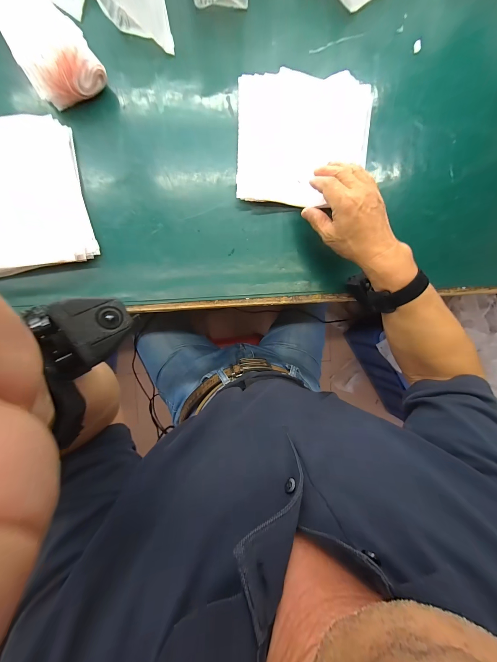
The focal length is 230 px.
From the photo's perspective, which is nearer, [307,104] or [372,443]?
[372,443]

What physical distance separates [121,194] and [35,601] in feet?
1.412

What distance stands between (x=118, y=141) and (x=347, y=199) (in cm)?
35.1

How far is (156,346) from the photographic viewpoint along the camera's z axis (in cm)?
57.8

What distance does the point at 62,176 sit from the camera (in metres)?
0.324

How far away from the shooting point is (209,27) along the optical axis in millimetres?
360

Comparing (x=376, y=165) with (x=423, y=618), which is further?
(x=376, y=165)

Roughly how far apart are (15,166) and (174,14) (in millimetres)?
327

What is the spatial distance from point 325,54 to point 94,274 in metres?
0.519

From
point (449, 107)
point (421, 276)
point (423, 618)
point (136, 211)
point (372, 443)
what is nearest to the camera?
point (423, 618)

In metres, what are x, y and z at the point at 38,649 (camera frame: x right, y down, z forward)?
(-0.119, 0.181, 0.130)

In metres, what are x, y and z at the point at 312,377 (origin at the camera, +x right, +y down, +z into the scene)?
(0.167, 0.121, 0.592)

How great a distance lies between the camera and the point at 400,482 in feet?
0.667

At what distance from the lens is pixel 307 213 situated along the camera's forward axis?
0.337 metres

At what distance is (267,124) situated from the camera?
0.358 m

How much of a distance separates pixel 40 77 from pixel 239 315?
91.2 cm

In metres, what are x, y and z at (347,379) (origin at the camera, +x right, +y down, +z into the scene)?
(0.522, 0.254, 1.200)

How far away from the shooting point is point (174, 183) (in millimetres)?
351

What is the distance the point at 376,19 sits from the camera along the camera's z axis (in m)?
0.372

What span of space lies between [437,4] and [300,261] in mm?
498

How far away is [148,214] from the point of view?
35.0 cm

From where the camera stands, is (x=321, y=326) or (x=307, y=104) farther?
(x=321, y=326)

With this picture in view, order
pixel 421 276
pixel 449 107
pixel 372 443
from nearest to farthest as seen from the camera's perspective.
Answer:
1. pixel 372 443
2. pixel 421 276
3. pixel 449 107
